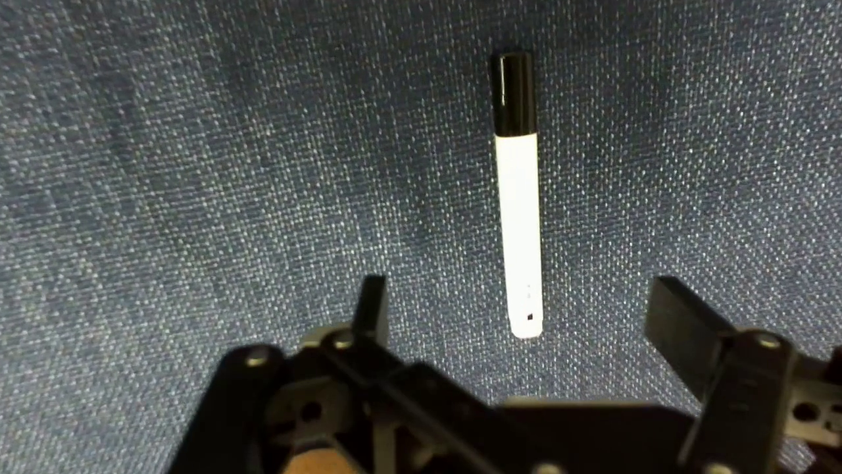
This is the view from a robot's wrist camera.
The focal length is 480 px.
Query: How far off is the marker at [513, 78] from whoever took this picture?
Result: It's roughly 19.7 centimetres from the lens.
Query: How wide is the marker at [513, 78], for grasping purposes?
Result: 1.8 centimetres
